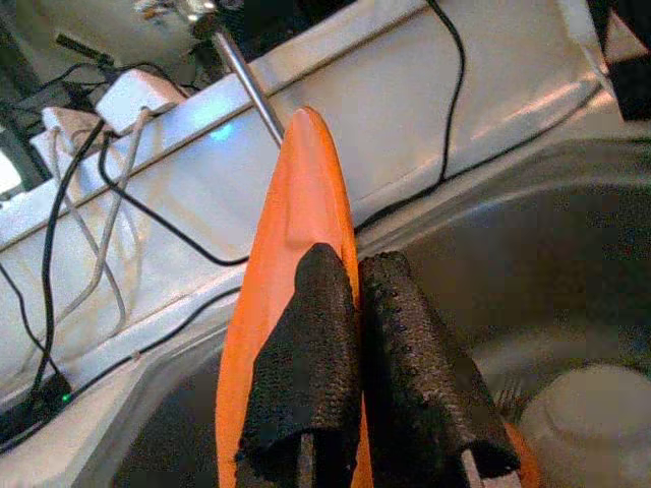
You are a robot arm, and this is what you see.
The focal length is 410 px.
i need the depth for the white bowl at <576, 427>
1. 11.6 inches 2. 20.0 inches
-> 1
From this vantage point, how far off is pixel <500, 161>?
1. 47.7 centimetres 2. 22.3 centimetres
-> 1
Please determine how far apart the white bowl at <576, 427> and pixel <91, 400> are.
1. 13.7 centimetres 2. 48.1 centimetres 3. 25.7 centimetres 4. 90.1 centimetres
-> 2
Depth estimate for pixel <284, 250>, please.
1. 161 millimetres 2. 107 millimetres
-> 1
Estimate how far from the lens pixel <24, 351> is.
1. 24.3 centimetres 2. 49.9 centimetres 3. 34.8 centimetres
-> 2
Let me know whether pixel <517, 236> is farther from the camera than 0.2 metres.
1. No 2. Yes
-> 2
